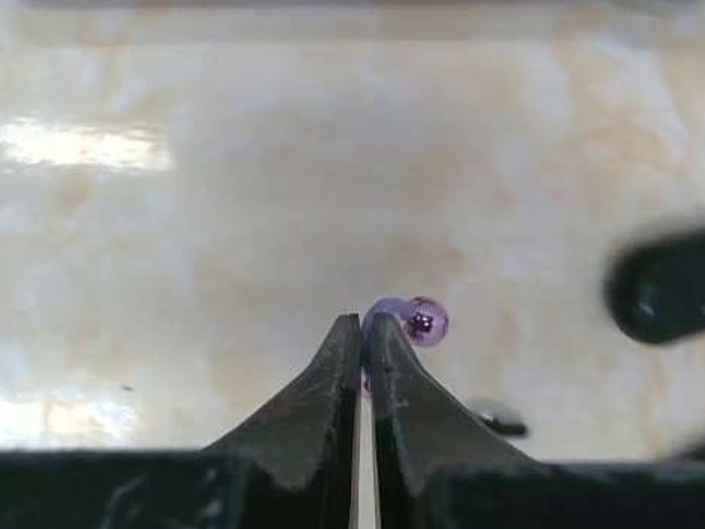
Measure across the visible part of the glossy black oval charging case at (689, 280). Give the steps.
True size ≈ 3.6 cm
Opposite edges: (677, 236), (704, 331)
Size in the image = √((704 − 677)² + (331 − 236)²) = 99 px
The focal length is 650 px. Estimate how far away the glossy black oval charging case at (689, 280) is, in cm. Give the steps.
Distance = focal length × true size ÷ size in the image = 650 × 3.6 ÷ 99 = 23.6 cm
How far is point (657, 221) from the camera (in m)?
0.25
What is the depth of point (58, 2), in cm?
20.0
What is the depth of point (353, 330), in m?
0.13
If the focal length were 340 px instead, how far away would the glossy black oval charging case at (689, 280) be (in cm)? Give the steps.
Distance = focal length × true size ÷ size in the image = 340 × 3.6 ÷ 99 = 12.4 cm
